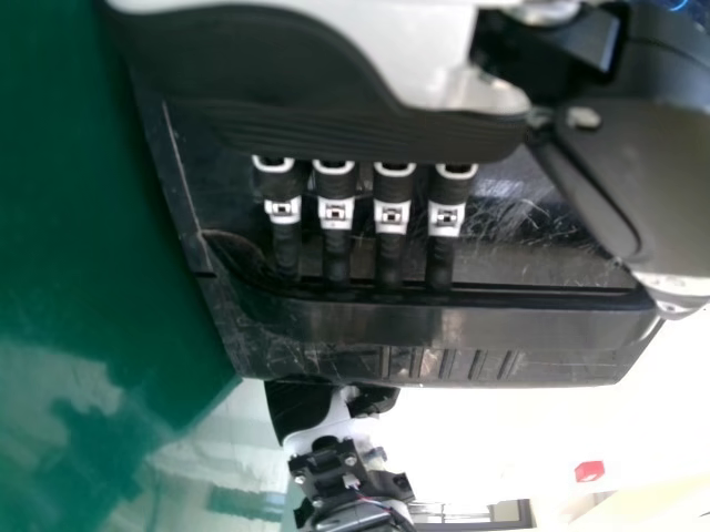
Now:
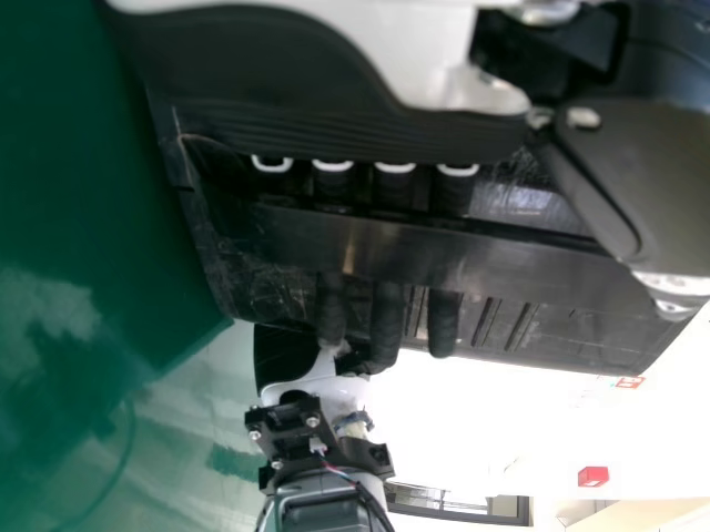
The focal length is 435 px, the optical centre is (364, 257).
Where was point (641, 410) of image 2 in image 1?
[628, 401]
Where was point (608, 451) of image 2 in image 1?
[601, 445]
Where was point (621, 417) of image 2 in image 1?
[609, 410]
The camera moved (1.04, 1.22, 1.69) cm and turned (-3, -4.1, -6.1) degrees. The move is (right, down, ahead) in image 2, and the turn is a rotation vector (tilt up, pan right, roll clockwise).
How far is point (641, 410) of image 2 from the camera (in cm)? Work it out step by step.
Match in image 1: (628, 401)
Lens distortion: too large to triangulate
Depth ≈ 83.3 cm
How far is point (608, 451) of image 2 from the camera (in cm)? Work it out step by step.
Match in image 1: (601, 445)
Lens distortion: too large to triangulate
Depth ≈ 92.9 cm
